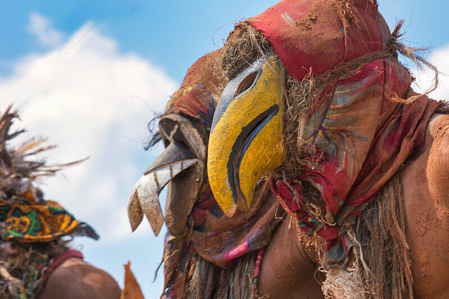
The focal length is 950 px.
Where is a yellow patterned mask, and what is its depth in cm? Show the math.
Position in the image: (246, 134)
Endpoints: (226, 214), (266, 55)
Span in the image = sqrt((266 - 226)**2 + (214 - 55)**2) = 164 px
True span ~ 24.7 cm
Distance from the camera = focal length * true span / span in the image = 950 * 24.7 / 164 = 143.1 cm
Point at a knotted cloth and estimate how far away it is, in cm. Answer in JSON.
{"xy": [341, 107], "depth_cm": 144.9}
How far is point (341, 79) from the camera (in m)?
1.45
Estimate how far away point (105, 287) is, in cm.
207.4
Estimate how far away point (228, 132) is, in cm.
141.8
